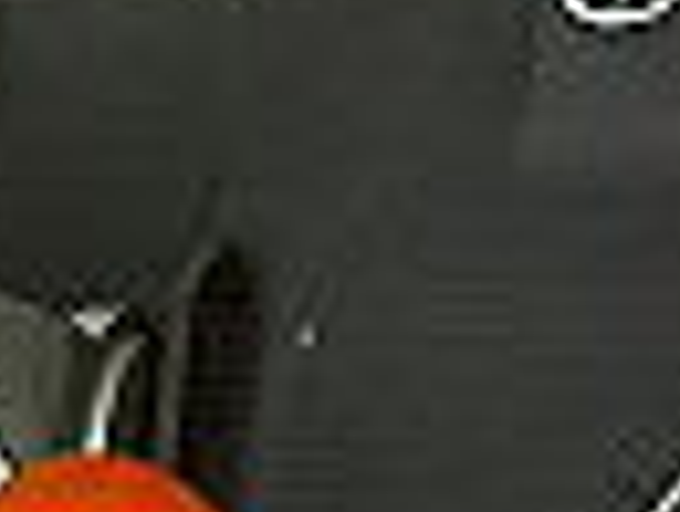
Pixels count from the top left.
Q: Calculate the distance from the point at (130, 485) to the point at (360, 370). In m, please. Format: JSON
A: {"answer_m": 0.26}
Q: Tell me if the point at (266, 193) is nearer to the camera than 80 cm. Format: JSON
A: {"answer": true}
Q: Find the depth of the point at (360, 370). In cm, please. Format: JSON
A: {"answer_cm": 42}
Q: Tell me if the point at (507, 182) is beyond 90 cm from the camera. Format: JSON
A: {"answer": false}
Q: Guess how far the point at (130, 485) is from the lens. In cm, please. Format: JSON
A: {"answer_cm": 16}
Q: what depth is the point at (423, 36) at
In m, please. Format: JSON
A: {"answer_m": 0.48}
